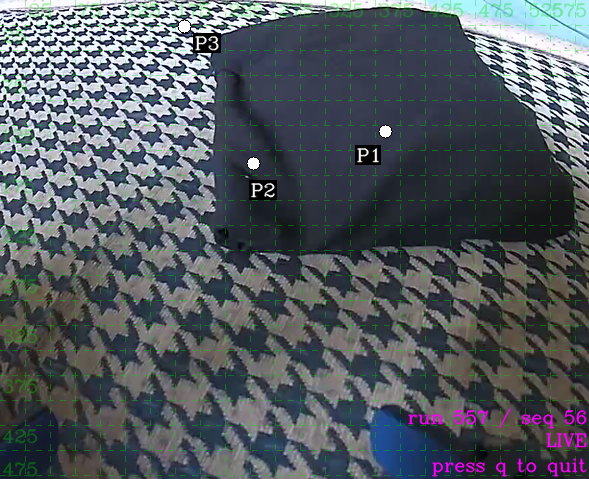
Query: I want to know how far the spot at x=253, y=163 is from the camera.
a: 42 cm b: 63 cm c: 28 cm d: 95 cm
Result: c
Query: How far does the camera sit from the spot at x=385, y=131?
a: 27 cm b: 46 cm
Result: a
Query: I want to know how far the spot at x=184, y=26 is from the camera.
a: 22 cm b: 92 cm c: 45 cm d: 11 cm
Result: c
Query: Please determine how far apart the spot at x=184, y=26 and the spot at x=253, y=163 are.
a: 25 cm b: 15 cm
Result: a
